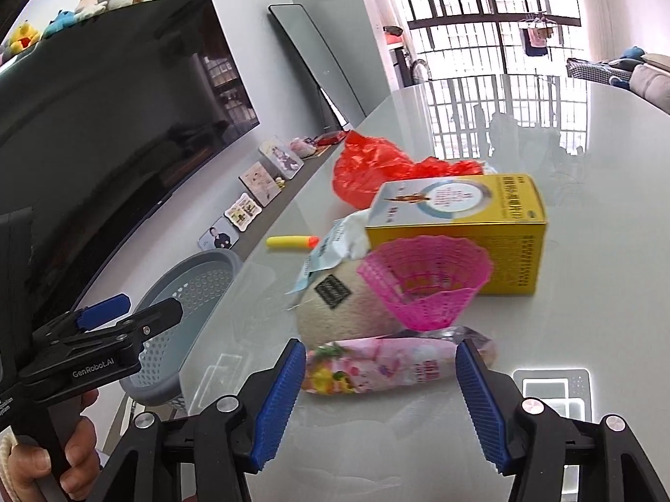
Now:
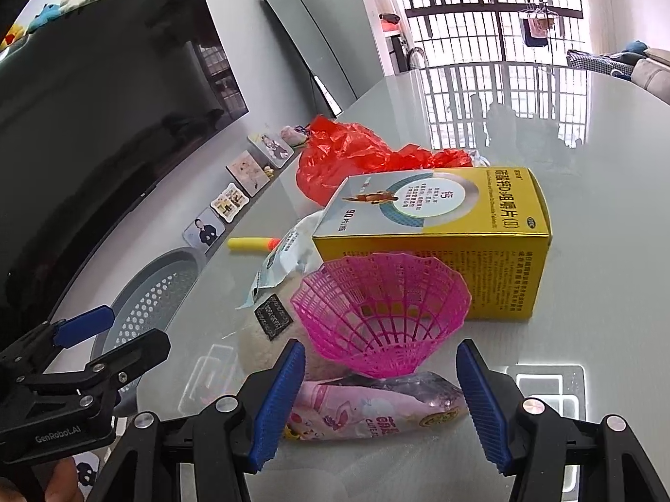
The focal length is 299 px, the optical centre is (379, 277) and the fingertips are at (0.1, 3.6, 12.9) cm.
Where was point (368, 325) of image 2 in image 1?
[413, 293]
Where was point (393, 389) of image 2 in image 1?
[436, 339]
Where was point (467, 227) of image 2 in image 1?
[484, 218]
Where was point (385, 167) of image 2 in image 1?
[410, 175]
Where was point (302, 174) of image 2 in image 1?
[338, 181]
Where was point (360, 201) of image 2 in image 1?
[399, 201]
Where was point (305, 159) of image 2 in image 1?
[340, 168]
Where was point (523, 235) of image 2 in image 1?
[526, 223]
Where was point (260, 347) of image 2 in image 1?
[321, 315]
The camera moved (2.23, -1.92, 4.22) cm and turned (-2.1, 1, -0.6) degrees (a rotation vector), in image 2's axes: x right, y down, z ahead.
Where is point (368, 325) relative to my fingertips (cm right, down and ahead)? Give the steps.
Match in image 1: (413, 293)
Lens distortion: small
With the camera's turn undone = (413, 293) rotated by (2.1, -1, 0.6) degrees = (408, 282)
Shift in y = 282 - 325 = -43 px
Pixels from centre = 282 - 277 = 5 px
Depth = (focal length * move down - pixels from centre * move ahead) / shift = (299 * (-1.92) - 5 * 4.22) / (-43) = (-574.08 - 21.1) / (-43) = -595.18 / (-43) = 13.8 cm
Right of the camera = (x - centre x) * depth / focal length = (368 - 379) * 13.8 / 299 = -0.5 cm
Down from the camera = (y - centre y) * depth / focal length = (325 - 277) * 13.8 / 299 = 2.2 cm
From the fingertips = (right, down, depth) - fingertips = (-0.5, 2.2, 13.8) - (0.1, 3.6, 12.9) = (-0.6, -1.4, 0.9) cm
Would the fingertips close on that exact spot? maybe
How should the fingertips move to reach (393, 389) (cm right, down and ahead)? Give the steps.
Match in image 1: (436, 339)
Lens distortion: small
With the camera's turn undone = (436, 339) rotated by (2.1, -1, 0.6) degrees = (430, 328)
Shift in y = 328 - 389 = -61 px
Pixels from centre = 328 - 277 = 51 px
Depth = (focal length * move down - pixels from centre * move ahead) / shift = (299 * (-1.92) - 51 * 4.22) / (-61) = (-574.08 - 215.22) / (-61) = -789.3 / (-61) = 12.9 cm
Right of the camera ~ 0.6 cm
Down from the camera ~ 5.1 cm
From the fingertips = (right, down, depth) - fingertips = (0.6, 5.1, 12.9) - (0.1, 3.6, 12.9) = (0.5, 1.5, 0.0) cm
Would the fingertips close on that exact spot? maybe
